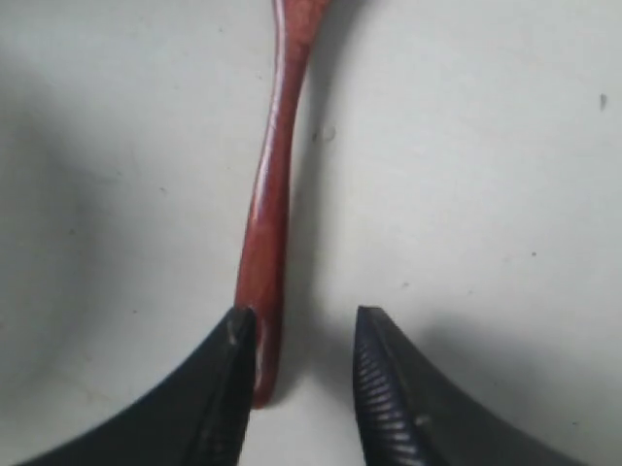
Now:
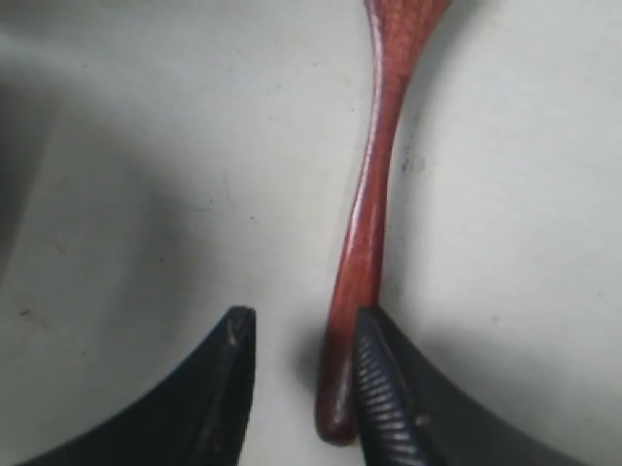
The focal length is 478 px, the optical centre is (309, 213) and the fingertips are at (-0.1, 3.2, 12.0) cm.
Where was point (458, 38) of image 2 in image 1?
[365, 3]
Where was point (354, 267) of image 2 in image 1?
[257, 237]
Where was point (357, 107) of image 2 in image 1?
[264, 74]
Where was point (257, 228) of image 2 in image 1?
[166, 199]
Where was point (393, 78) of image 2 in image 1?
[293, 46]
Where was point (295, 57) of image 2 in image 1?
[201, 23]
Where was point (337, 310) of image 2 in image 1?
[244, 279]
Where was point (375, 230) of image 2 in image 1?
[279, 201]
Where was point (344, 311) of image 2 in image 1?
[250, 281]
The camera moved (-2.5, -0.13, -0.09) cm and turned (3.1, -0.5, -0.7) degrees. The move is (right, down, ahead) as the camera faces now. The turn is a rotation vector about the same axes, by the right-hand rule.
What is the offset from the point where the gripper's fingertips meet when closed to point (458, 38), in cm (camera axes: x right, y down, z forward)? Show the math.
Same point in image 1: (365, 3)
Lens distortion: small
With the camera's turn undone = (365, 3) rotated by (-3.1, 0.5, 0.7) degrees = (370, 34)
Parallax in x = 370 - 458 = -88 px
Pixels from centre = 370 - 309 = 61 px
Depth = (focal length × move right - pixels from centre × move ahead) / parallax = (478 × (-2.5) - 61 × (-0.09)) / (-88) = (-1195 - (-5.49)) / (-88) = -1189.51 / (-88) = 13.5 cm
Right of the camera = (x - centre x) × depth / focal length = (458 - 309) × 13.5 / 478 = 4.2 cm
Down from the camera = (y - centre y) × depth / focal length = (38 - 213) × 13.5 / 478 = -4.9 cm
From the fingertips = (right, down, depth) - fingertips = (4.2, -4.9, 13.5) - (-0.1, 3.2, 12.0) = (4.3, -8.1, 1.5) cm
If I closed now, would that point be between the fingertips? no
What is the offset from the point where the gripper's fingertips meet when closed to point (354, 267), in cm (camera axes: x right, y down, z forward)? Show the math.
Same point in image 1: (257, 237)
Lens distortion: small
With the camera's turn undone = (257, 237) rotated by (-3.1, 0.5, 0.7) degrees = (261, 262)
Parallax in x = 261 - 354 = -93 px
Pixels from centre = 261 - 309 = -48 px
Depth = (focal length × move right - pixels from centre × move ahead) / parallax = (478 × (-2.5) - (-48) × (-0.09)) / (-93) = (-1195 - 4.32) / (-93) = -1199.32 / (-93) = 12.9 cm
Right of the camera = (x - centre x) × depth / focal length = (354 - 309) × 12.9 / 478 = 1.2 cm
Down from the camera = (y - centre y) × depth / focal length = (267 - 213) × 12.9 / 478 = 1.5 cm
From the fingertips = (right, down, depth) - fingertips = (1.2, 1.5, 12.9) - (-0.1, 3.2, 12.0) = (1.3, -1.7, 0.9) cm
If I closed now, would that point be between the fingertips? maybe
